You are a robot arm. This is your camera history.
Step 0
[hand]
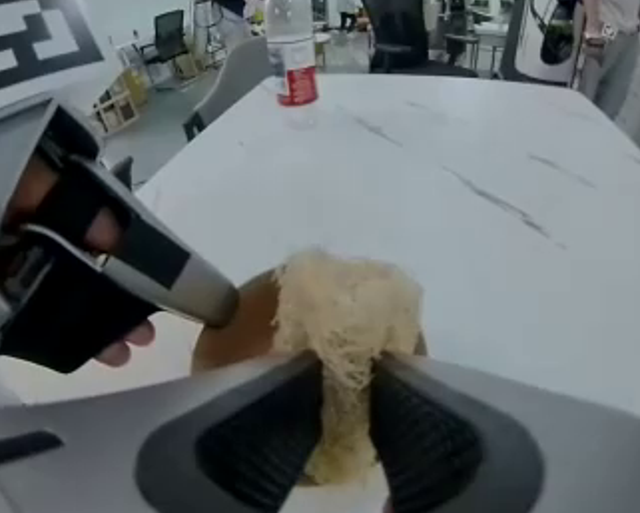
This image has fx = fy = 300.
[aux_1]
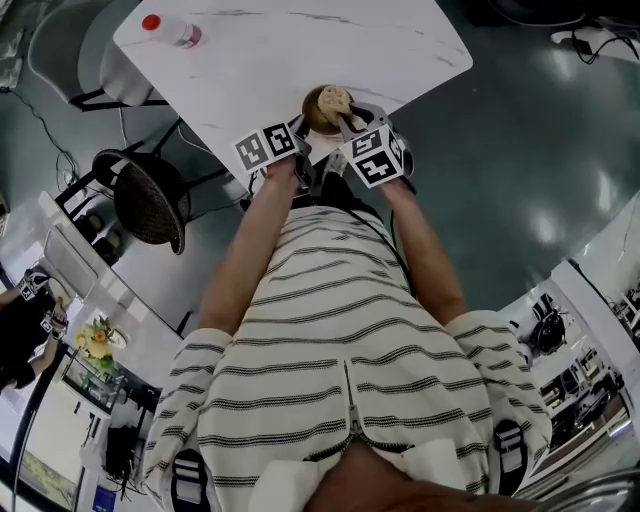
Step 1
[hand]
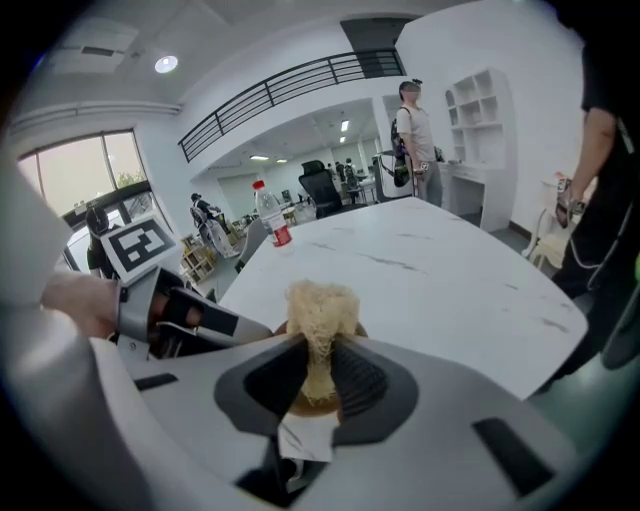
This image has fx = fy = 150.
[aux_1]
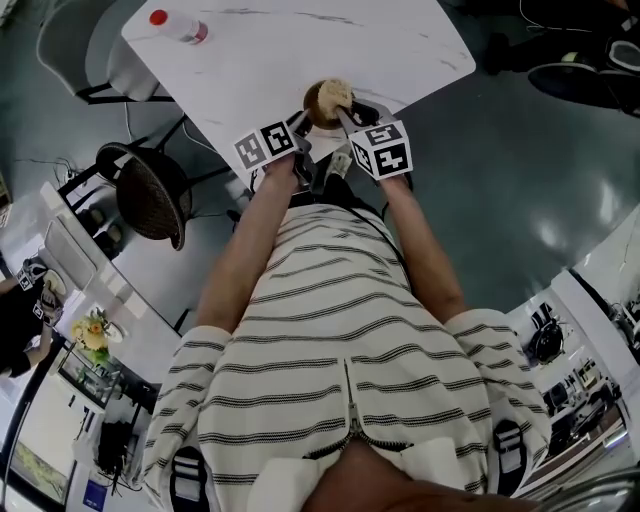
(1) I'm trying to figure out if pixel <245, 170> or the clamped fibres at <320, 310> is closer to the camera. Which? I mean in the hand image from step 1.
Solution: The clamped fibres at <320, 310>
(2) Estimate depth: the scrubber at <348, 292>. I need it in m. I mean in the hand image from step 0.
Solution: About 0.111m
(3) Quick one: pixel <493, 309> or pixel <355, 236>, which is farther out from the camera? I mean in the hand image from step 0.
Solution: Pixel <355, 236>
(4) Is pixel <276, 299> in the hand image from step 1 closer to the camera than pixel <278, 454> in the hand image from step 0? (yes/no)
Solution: No
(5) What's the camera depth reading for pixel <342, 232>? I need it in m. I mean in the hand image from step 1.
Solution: About 0.478m
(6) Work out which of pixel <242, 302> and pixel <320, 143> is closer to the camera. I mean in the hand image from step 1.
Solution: Pixel <242, 302>
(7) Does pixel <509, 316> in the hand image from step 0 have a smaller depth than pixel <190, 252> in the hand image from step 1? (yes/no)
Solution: Yes
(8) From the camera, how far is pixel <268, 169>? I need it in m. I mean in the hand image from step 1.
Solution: About 4.740m
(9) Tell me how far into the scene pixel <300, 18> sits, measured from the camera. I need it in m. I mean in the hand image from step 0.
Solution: About 0.309m
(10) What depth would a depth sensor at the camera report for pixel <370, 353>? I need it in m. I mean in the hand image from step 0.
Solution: About 0.104m
